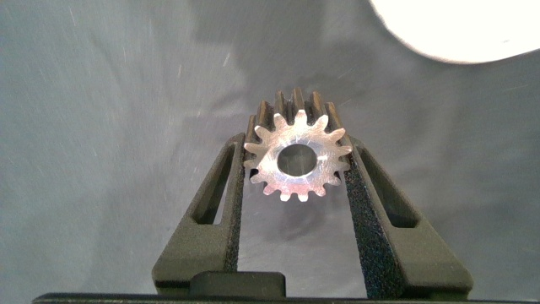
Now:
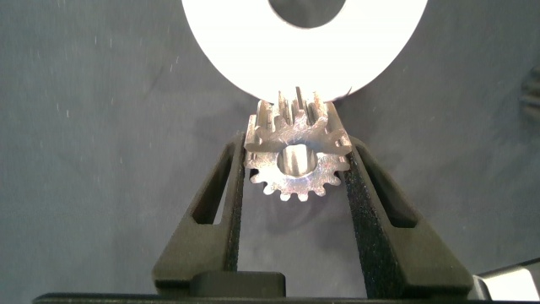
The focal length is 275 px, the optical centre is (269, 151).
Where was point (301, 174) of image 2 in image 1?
moved
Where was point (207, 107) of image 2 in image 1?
[320, 24]
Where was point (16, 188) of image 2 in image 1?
[14, 71]
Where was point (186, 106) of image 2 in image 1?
[295, 15]
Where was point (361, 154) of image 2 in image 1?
on the gripper
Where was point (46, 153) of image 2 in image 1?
[74, 29]
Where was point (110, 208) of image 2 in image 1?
[141, 132]
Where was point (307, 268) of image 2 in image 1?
[348, 260]
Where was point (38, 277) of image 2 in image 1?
[15, 202]
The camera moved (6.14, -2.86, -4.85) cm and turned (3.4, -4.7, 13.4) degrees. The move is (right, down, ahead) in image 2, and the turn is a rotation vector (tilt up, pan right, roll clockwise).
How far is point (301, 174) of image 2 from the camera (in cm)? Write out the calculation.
In image 1: it moved, so can't triangulate
Depth ≈ 11.0 cm
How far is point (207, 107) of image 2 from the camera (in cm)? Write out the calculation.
In image 1: (320, 24)
Lens distortion: small
With the camera's turn undone = (320, 24) rotated by (-3.4, 4.7, -13.4) degrees = (313, 31)
Parallax in x = 313 - 207 = 106 px
Pixels from centre = 313 - 269 = 44 px
Depth = (focal length * move right - pixels from centre * move ahead) / parallax = (275 * 6.14 - 44 * (-4.85)) / 106 = (1688.5 - (-213.4)) / 106 = 1901.9 / 106 = 17.9 cm
